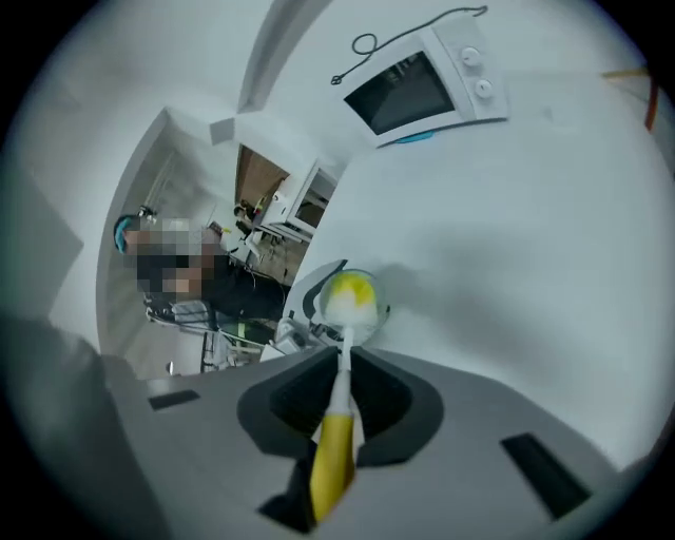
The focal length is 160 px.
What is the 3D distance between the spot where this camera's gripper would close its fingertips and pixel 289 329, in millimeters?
86

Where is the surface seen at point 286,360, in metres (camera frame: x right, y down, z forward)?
(-0.032, 0.052, 0.081)

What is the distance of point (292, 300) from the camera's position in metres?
0.20

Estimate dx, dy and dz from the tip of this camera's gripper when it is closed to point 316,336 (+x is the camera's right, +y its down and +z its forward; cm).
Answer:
(-2.5, 3.4, 8.6)

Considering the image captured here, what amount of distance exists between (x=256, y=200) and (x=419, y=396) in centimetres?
396.2

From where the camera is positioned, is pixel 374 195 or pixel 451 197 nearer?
pixel 451 197

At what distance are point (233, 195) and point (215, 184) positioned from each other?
0.52 metres

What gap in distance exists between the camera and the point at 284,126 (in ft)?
3.27

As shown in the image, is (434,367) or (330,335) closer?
(434,367)

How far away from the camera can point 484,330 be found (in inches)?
6.68

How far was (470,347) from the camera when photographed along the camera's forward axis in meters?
0.18

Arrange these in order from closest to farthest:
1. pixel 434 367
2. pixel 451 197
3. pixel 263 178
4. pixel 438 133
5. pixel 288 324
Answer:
pixel 434 367 → pixel 288 324 → pixel 451 197 → pixel 438 133 → pixel 263 178

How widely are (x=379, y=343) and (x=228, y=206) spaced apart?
5.84 meters

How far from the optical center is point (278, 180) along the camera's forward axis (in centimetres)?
212.3

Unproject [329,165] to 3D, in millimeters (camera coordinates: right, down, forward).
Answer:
(-118, -986, 1362)

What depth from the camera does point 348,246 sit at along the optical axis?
44.0 cm

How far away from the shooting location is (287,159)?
1.24 m

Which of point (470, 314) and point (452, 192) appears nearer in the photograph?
point (470, 314)

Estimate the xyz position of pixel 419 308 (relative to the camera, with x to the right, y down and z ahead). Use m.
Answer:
(0.132, 0.068, 0.253)

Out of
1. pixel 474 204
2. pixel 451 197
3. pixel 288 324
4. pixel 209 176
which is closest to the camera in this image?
pixel 288 324

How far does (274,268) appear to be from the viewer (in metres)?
3.10

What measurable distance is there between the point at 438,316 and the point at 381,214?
273 mm

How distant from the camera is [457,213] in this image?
246 millimetres

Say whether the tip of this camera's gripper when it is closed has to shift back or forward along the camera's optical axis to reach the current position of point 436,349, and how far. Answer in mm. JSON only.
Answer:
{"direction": "forward", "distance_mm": 104}

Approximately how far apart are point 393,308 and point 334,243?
0.28 metres

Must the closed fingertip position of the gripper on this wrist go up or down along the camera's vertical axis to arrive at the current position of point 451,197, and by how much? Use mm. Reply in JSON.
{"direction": "up", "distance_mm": 191}

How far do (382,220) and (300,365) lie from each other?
14.46 inches
